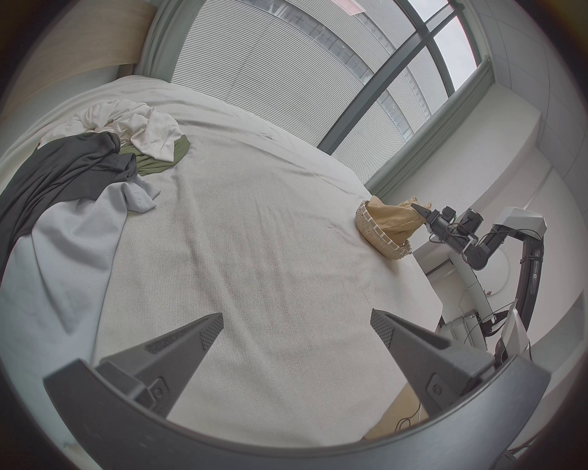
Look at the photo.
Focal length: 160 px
How far do you reckon the spot at pixel x=235, y=342 is from the spot at pixel x=332, y=247?
[A] 29.3 centimeters [B] 59.1 centimeters
A
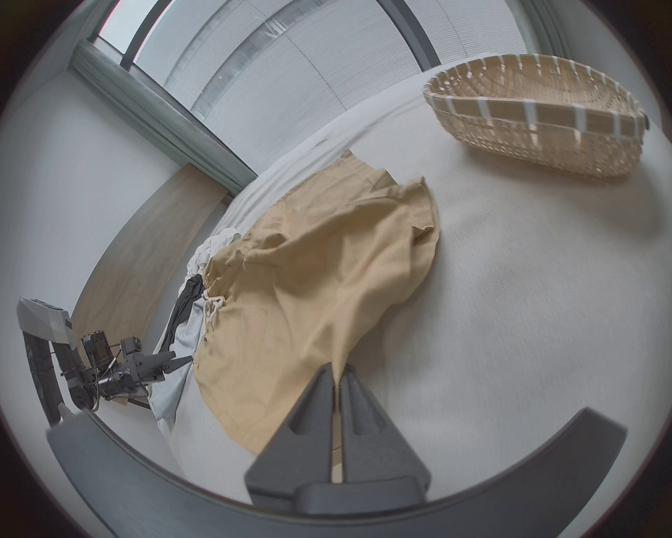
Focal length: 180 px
How far do you reckon the spot at pixel x=176, y=185 is from the spot at pixel x=401, y=372?
[A] 66.8 centimeters [B] 100.0 centimeters [C] 149.5 centimeters
C
